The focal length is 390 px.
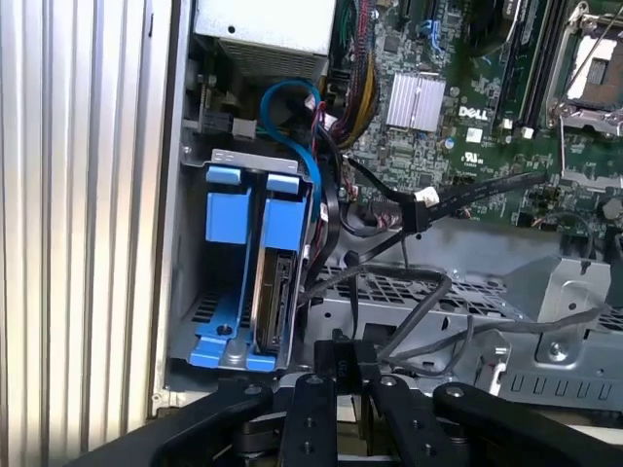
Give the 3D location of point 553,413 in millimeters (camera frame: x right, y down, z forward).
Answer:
(195, 142, 308)

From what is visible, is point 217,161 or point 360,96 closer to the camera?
point 217,161

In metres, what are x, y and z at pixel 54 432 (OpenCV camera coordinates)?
(-0.265, 0.200, 0.391)

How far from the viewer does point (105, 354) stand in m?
0.380

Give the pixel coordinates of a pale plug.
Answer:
(427, 197)

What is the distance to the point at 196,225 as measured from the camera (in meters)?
0.253

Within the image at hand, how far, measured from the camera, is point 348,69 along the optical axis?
314 millimetres

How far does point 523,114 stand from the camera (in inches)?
12.79

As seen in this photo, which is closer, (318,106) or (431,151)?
(318,106)

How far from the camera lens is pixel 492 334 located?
0.798 feet

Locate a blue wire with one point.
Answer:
(312, 168)

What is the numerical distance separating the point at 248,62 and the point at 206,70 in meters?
0.026

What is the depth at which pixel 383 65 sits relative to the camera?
31.7 centimetres

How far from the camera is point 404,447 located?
0.083 meters

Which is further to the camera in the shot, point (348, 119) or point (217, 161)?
point (348, 119)

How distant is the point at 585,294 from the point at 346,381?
24.0cm

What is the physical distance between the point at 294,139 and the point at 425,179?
0.138 meters

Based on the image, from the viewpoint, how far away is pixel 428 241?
368 millimetres

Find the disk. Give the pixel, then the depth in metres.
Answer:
(274,303), 0.221 metres

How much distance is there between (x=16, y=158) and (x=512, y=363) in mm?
451
